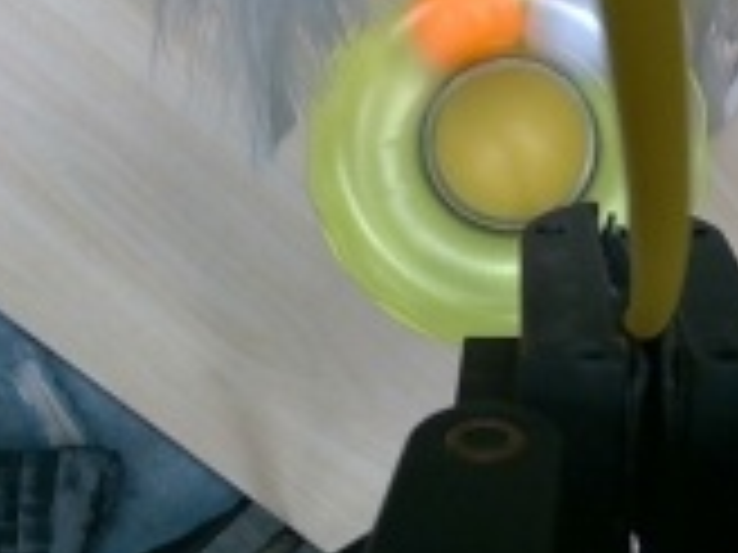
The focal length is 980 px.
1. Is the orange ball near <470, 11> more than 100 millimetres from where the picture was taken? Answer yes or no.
yes
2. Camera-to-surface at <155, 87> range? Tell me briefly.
Roughly 397 millimetres from the viewpoint.
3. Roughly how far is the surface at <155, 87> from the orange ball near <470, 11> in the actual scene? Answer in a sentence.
The distance is about 242 millimetres.
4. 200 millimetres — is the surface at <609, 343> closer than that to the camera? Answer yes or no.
yes
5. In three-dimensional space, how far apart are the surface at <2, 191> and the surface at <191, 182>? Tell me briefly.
Somewhere around 72 millimetres.
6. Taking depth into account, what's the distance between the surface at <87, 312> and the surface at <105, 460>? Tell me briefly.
Somewhere around 76 millimetres.
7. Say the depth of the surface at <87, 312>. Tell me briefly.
Estimated at 419 millimetres.
